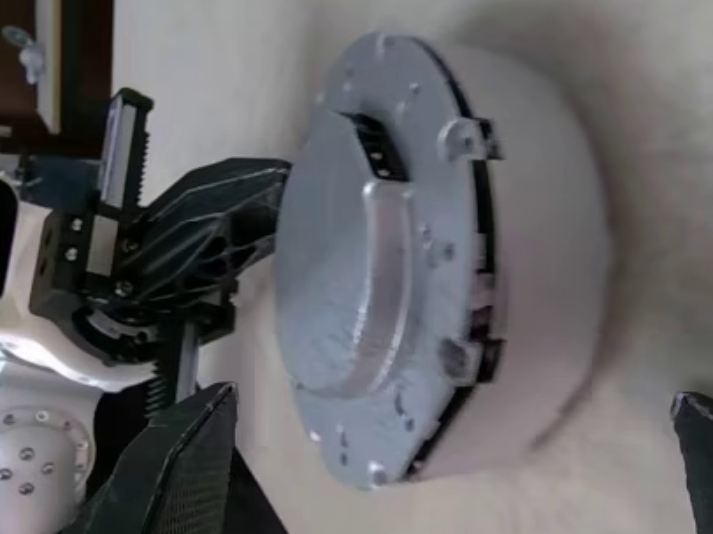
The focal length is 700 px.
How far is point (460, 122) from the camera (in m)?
0.09
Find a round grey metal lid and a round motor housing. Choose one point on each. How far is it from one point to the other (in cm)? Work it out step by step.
Round grey metal lid: at (376, 260), depth ≈ 10.5 cm
Round motor housing: at (443, 253), depth ≈ 9.8 cm
Gap in the image plane ≈ 0.9 cm
Depth gap = 10.5 − 9.8 = 0.7 cm
Distance = √(gap in the image plane² + depth gap²) = √(0.9² + 0.7²) = 1.1 cm
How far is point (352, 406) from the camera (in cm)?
12.6
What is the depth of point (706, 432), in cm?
8.7
